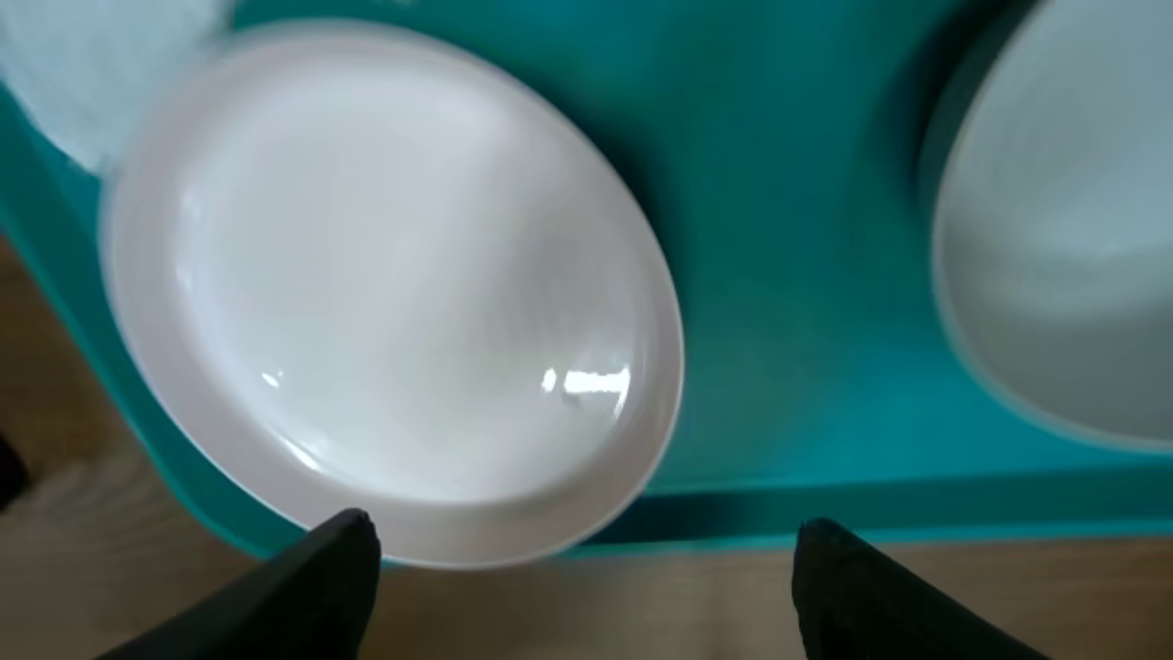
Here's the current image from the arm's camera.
Edge to edge, the white plate at pixel (389, 283) spans 189 mm.
From the lens, the teal serving tray is about 161 mm away.
